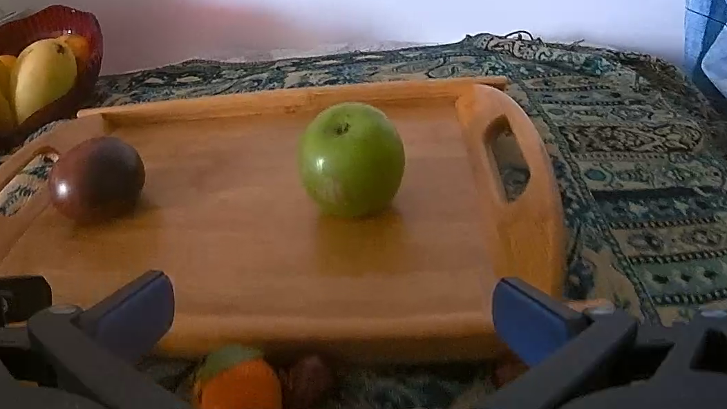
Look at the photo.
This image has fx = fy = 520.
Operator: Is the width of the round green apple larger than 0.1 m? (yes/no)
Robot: no
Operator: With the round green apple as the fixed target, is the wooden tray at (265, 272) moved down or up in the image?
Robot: up
